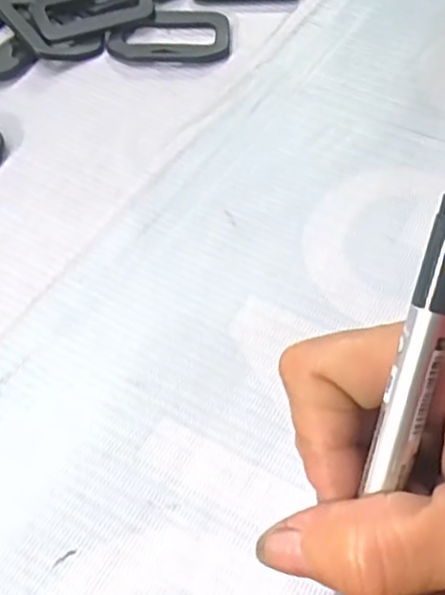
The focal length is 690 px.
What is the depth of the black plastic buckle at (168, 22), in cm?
35.2
